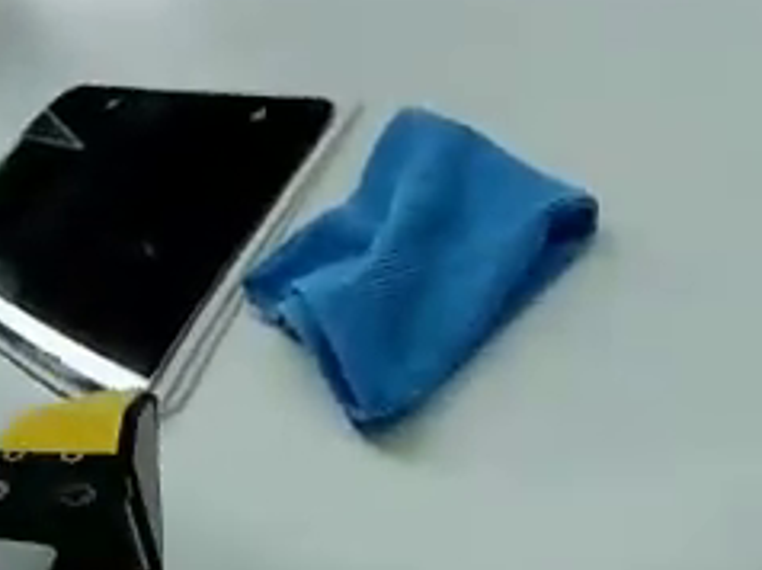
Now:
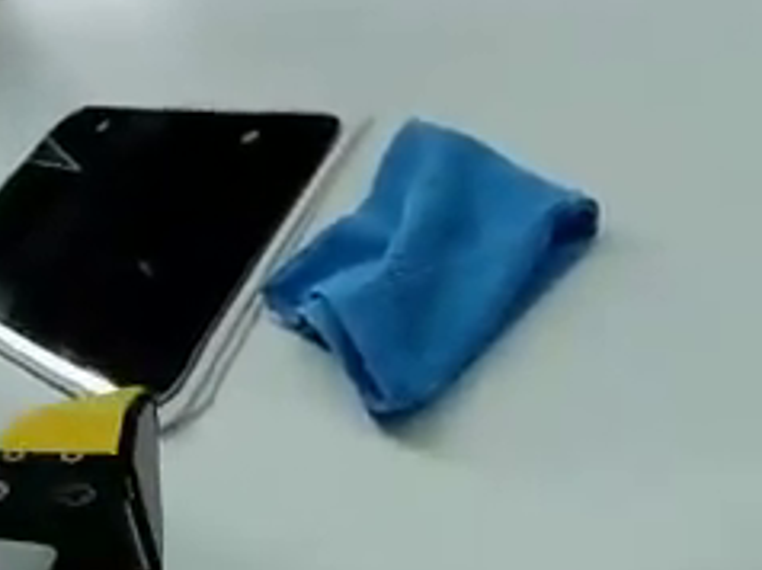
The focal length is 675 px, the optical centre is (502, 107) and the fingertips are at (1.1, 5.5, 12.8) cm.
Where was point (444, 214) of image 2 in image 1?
[433, 209]
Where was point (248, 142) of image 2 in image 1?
[256, 121]
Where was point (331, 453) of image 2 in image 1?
[311, 457]
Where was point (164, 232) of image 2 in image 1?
[167, 211]
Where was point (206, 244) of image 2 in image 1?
[206, 225]
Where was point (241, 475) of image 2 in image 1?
[220, 474]
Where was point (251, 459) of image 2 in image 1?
[230, 458]
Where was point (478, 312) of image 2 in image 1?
[467, 313]
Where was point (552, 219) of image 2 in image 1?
[548, 217]
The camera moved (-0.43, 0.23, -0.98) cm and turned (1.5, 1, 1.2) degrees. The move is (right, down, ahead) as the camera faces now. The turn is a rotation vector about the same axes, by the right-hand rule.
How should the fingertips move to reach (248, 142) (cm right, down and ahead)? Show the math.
Match in image 1: (256, 121)
Lens distortion: small
With the camera's turn undone = (256, 121) rotated by (-1.5, -1, -1.2) degrees = (243, 144)
Parallax in x = 243 - 248 = -5 px, too small to triangulate
Depth ~ 29.6 cm
Right of the camera ~ -11.8 cm
Down from the camera ~ 1.6 cm
From the fingertips = (right, down, depth) - fingertips = (-11.8, 1.6, 29.6) - (1.1, 5.5, 12.8) = (-12.9, -3.9, 16.8) cm
Between the fingers? no
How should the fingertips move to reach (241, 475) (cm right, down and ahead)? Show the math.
Match in image 1: (220, 474)
Lens distortion: too large to triangulate
Depth ~ 16.8 cm
Right of the camera ~ -7.8 cm
Down from the camera ~ 10.9 cm
From the fingertips = (right, down, depth) - fingertips = (-7.8, 10.9, 16.8) - (1.1, 5.5, 12.8) = (-8.9, 5.4, 4.0) cm
Between the fingers? no
